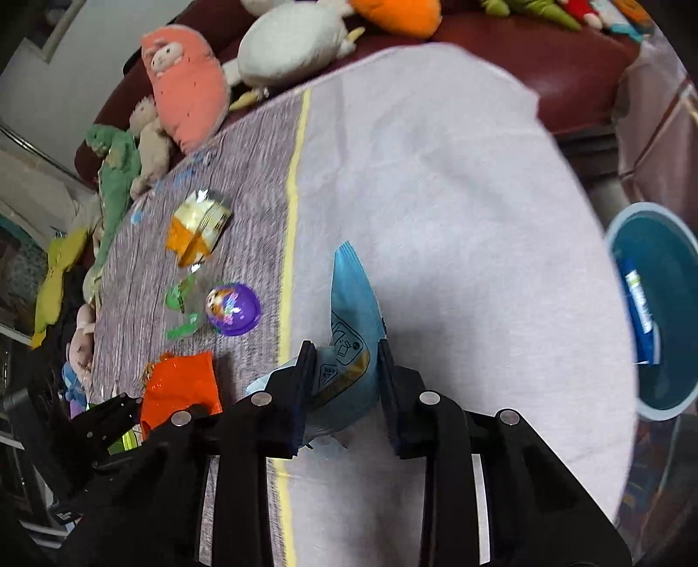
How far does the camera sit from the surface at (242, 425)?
Approximately 6.2cm.

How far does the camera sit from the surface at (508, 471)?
Approximately 4.3cm.

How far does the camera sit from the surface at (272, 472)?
Approximately 16.9cm.

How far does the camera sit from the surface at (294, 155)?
Approximately 28.7cm.

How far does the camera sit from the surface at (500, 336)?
Approximately 14.2cm.

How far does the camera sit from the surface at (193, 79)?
Approximately 53.3cm.

